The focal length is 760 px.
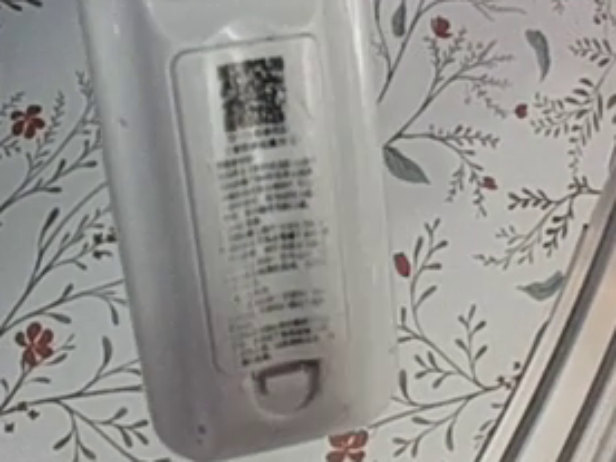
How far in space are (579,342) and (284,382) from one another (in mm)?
262

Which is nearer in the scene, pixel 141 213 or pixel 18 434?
pixel 141 213

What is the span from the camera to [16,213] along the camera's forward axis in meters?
0.279

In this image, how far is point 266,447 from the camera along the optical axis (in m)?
0.140

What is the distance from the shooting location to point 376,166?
0.433ft

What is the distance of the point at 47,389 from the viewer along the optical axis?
272 millimetres

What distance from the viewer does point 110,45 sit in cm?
11.4

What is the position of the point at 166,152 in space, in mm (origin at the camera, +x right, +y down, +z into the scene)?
(-22, -12, 118)

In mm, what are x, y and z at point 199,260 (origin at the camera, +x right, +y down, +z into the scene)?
(-17, 5, 123)

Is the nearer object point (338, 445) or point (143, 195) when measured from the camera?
point (143, 195)

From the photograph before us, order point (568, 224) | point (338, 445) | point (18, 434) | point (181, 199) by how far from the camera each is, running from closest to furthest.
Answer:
point (181, 199) < point (18, 434) < point (338, 445) < point (568, 224)

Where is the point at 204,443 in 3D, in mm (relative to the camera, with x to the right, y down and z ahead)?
(-18, 39, 135)

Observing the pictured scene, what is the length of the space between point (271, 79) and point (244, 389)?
5.3 cm

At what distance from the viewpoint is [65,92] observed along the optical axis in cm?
29.3

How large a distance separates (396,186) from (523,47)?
109mm

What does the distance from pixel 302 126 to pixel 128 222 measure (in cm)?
3.3

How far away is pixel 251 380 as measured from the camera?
13.0 cm

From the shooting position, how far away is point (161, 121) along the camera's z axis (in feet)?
0.381

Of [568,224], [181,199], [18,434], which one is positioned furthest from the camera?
[568,224]

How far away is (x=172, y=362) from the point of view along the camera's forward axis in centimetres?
13.0

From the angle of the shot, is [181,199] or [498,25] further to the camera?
[498,25]

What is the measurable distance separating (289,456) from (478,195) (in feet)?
0.475

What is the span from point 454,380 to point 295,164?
230 mm
